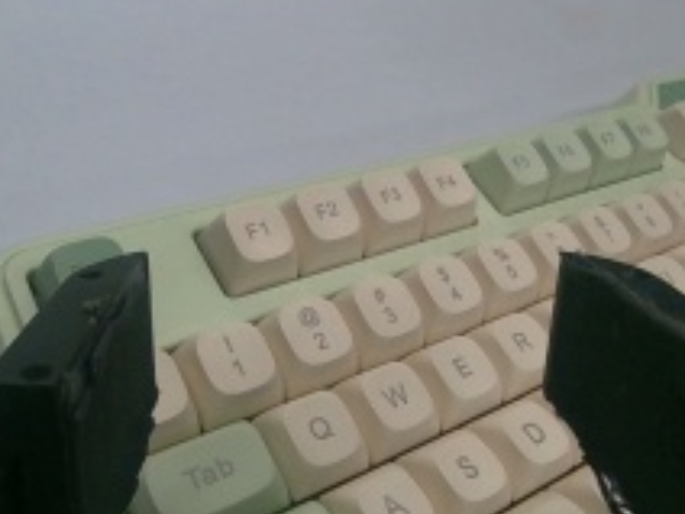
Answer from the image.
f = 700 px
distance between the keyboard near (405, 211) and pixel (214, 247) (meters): 0.05
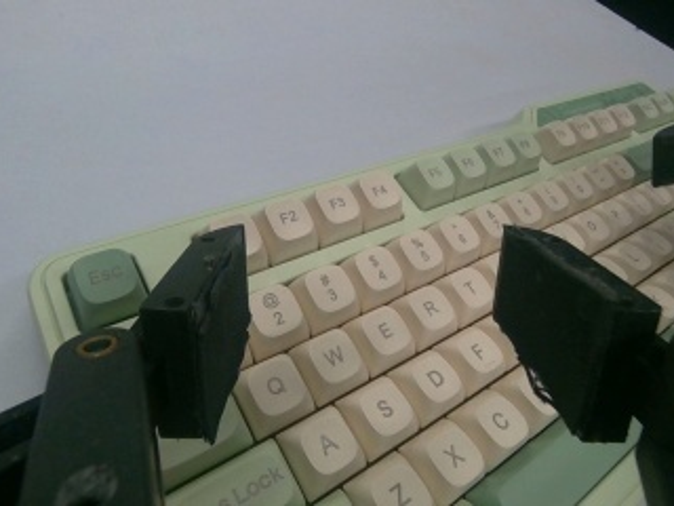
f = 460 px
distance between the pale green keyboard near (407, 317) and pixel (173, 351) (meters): 0.09
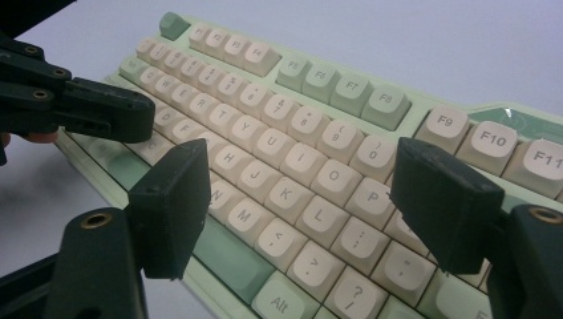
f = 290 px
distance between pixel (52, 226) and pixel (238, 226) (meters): 0.14
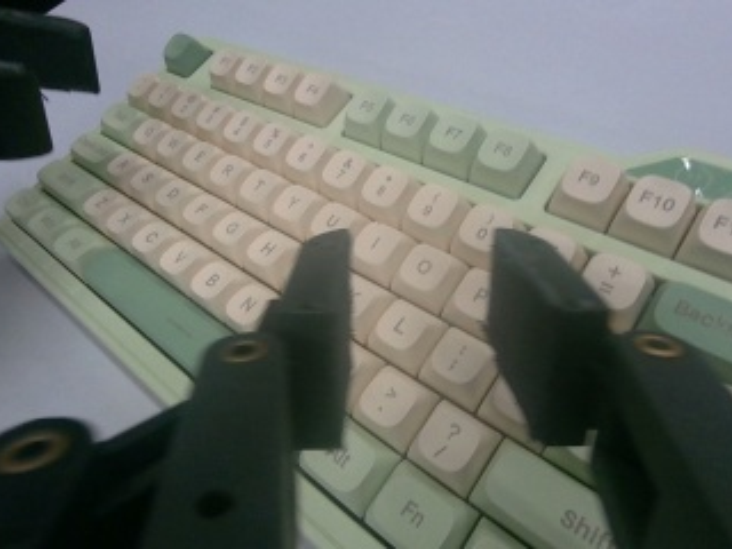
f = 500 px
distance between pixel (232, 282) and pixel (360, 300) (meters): 0.05
